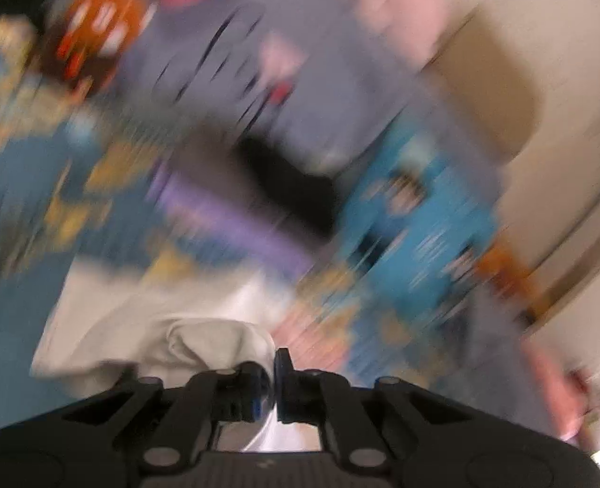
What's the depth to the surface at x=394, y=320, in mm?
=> 752
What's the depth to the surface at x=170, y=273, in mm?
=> 405
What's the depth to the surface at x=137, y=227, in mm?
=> 431
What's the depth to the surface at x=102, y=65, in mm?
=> 488
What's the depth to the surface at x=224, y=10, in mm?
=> 621
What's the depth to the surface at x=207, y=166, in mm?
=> 499
